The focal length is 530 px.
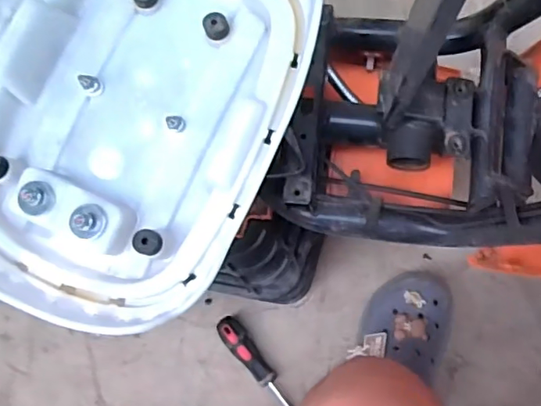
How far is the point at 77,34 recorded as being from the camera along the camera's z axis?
0.505 metres

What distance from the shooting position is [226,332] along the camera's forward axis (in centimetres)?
70.9

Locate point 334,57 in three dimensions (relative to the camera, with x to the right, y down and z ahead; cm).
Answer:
(7.2, -15.1, 57.0)

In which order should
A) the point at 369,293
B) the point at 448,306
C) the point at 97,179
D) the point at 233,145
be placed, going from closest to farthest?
1. the point at 233,145
2. the point at 97,179
3. the point at 448,306
4. the point at 369,293

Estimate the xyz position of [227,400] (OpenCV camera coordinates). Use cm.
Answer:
(-5.2, 26.7, 72.1)

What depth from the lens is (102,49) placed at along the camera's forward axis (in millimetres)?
499

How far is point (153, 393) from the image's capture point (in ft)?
2.395

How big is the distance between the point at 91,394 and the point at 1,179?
0.379 metres

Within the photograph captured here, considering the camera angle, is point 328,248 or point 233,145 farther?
point 328,248

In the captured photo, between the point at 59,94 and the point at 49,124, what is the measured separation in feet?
0.091

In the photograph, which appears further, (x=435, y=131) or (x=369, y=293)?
(x=369, y=293)

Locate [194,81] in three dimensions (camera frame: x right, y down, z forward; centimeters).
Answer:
(-5.8, -9.9, 47.5)

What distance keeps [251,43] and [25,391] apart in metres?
0.581

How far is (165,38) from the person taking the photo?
0.489m

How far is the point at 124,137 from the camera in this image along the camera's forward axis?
477 millimetres

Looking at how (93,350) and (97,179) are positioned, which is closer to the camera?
(97,179)

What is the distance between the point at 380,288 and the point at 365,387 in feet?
1.468

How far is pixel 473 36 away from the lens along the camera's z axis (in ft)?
1.583

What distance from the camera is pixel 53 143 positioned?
50.1 cm

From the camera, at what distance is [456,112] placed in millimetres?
432

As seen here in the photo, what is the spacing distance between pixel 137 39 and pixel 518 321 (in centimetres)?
56.3

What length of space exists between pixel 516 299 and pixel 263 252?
36.2 cm

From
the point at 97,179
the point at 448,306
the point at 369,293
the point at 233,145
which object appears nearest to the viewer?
the point at 233,145
